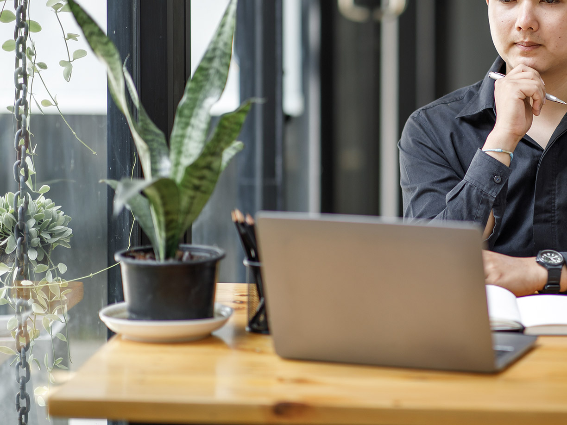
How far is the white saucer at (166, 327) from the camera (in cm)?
267.3
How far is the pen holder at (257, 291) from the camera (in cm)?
272.2
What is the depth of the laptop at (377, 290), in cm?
257.8
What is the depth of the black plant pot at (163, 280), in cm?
267.8
